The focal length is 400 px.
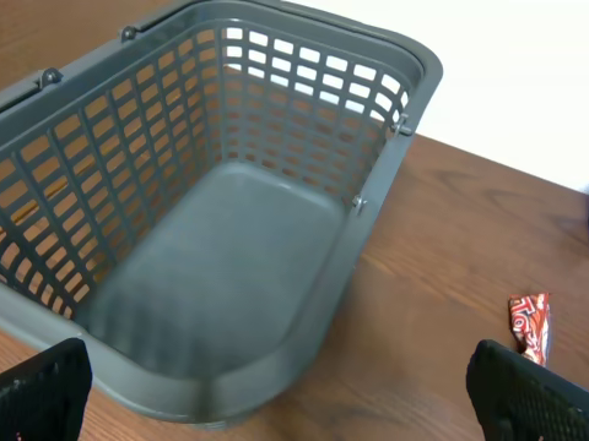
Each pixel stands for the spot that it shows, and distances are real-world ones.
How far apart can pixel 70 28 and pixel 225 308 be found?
0.43m

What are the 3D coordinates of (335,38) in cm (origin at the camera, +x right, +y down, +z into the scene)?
(4.6, -20.8, 45.7)

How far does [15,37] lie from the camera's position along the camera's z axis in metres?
0.47

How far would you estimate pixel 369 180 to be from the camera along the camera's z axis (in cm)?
28.8

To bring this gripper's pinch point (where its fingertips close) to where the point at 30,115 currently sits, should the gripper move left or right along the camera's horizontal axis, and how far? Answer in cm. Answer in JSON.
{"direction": "left", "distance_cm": 21.4}

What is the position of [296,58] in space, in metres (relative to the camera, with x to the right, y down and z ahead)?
(0.002, -0.198, 0.485)

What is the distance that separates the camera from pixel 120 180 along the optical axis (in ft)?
1.50

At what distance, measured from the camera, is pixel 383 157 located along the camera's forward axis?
307 millimetres

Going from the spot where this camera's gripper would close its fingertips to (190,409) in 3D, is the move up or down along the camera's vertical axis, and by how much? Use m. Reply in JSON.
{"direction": "down", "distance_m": 0.050}

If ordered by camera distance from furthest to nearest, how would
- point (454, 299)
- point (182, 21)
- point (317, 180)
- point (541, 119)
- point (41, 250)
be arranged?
point (541, 119) → point (317, 180) → point (454, 299) → point (182, 21) → point (41, 250)

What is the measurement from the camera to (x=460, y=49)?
25.88 inches

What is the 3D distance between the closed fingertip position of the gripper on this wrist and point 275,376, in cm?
10.0

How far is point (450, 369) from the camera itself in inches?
19.00

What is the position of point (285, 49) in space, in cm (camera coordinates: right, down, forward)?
(-1.2, -21.7, 50.3)

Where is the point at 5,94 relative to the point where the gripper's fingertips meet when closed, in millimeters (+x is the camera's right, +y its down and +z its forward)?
(-225, -134, 210)

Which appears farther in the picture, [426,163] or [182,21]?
[426,163]

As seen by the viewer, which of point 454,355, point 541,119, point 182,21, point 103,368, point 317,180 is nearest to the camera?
point 103,368

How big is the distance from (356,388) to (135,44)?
1.456 feet

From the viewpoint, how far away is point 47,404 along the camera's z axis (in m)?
0.08

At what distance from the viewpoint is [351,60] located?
0.46m

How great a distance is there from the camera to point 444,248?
602 mm

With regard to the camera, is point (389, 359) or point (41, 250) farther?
point (389, 359)

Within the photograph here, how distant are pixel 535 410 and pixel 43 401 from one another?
96 millimetres

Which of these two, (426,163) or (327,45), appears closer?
(327,45)

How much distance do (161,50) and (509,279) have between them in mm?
549

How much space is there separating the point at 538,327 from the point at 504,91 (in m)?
0.39

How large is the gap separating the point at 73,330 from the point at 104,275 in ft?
1.03
